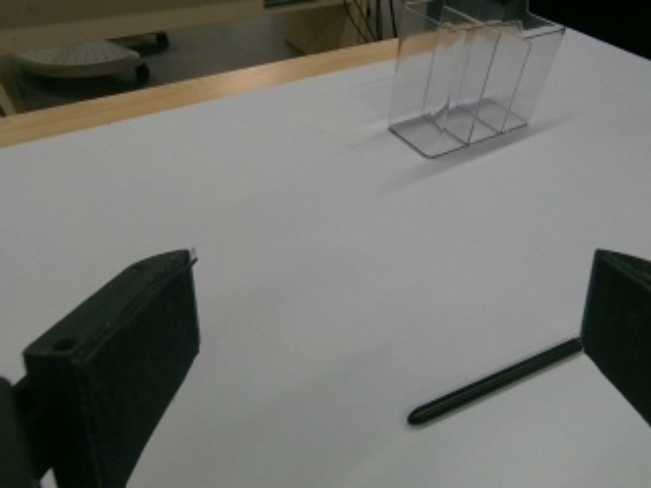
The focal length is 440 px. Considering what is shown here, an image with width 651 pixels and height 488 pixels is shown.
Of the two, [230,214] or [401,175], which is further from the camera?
[401,175]

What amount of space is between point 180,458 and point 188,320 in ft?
0.422

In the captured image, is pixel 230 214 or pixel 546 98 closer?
pixel 230 214

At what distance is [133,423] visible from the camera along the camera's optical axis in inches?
2.81

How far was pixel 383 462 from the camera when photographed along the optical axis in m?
0.187

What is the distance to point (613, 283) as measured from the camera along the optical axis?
0.083 m

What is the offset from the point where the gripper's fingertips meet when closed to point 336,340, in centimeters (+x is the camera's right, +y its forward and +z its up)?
(-0.8, 11.8, -4.3)

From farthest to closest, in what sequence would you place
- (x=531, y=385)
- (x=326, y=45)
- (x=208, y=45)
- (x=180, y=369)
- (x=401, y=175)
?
(x=208, y=45), (x=326, y=45), (x=401, y=175), (x=531, y=385), (x=180, y=369)

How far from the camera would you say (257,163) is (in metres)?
0.344

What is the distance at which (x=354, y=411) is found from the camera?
0.667 ft

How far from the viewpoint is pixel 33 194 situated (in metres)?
0.312

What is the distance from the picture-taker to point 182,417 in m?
0.200

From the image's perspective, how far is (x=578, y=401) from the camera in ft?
0.681

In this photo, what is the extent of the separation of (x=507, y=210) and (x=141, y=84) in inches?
69.99

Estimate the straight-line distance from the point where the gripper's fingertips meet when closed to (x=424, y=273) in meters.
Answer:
0.160

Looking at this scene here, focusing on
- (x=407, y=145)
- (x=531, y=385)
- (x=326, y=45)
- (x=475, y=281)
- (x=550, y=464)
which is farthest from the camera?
(x=326, y=45)

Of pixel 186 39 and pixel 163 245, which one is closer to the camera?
pixel 163 245

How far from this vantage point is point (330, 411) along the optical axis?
0.667 ft

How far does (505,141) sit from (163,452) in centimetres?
34.5

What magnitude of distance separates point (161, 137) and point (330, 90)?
0.168m

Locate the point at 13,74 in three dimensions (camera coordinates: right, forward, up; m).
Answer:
(-1.174, 1.702, 0.640)

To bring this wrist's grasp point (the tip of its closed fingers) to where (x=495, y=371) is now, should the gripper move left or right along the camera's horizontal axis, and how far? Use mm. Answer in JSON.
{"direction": "right", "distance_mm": 71}

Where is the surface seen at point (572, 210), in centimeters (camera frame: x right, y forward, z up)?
(18.0, 31.2, 2.4)

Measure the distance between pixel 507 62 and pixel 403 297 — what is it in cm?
20.6

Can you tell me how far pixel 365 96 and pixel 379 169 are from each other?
4.91 inches

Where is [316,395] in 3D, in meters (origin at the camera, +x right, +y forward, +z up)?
(-0.004, 0.209, -0.072)

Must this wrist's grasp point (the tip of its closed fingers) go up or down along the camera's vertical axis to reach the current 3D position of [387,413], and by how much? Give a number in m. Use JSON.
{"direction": "down", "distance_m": 0.071}
